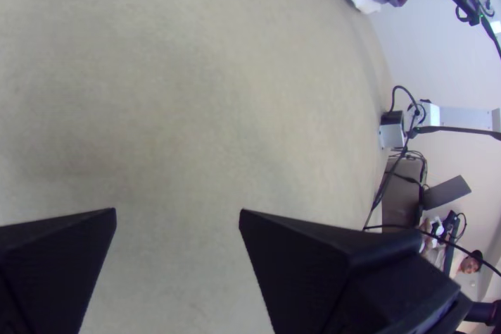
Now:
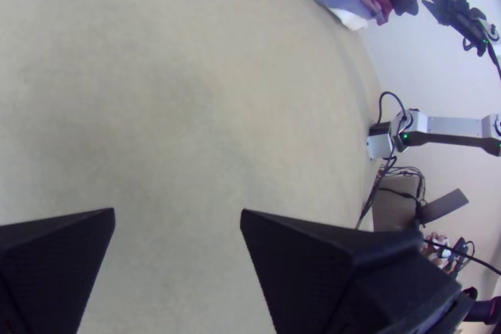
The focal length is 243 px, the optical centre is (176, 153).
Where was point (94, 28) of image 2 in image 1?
[97, 17]
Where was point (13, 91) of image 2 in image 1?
[2, 103]
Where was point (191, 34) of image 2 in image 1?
[211, 21]
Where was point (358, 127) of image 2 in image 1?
[372, 116]
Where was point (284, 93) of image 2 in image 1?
[306, 86]
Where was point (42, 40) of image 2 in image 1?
[34, 35]
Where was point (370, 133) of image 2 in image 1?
[382, 122]
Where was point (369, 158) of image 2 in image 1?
[381, 148]
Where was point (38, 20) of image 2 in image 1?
[27, 10]
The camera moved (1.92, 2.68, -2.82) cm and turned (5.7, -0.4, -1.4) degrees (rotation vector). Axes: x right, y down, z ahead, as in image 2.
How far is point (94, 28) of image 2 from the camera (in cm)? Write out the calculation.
Match in image 1: (97, 17)
Lens distortion: too large to triangulate
Estimated depth ≈ 19.1 cm
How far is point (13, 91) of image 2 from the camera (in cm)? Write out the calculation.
Match in image 1: (2, 103)
Lens distortion: too large to triangulate
Estimated depth ≈ 15.8 cm
